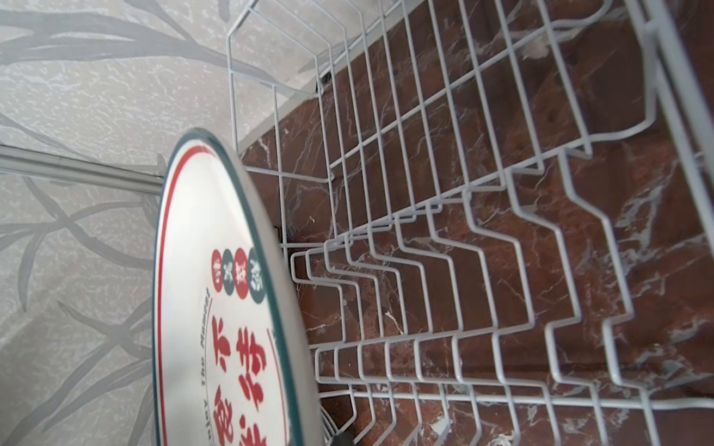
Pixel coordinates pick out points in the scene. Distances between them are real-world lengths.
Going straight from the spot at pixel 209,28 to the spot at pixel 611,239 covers 0.443 metres.
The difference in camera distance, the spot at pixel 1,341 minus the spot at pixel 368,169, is 0.128 metres.
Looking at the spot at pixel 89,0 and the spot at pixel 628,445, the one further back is the spot at pixel 89,0.
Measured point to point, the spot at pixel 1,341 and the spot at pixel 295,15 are 0.658 metres apart.
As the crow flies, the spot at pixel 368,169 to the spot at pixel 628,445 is 0.288 metres.
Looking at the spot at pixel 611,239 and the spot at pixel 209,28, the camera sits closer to the spot at pixel 611,239.
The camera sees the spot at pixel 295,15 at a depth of 0.417 metres.
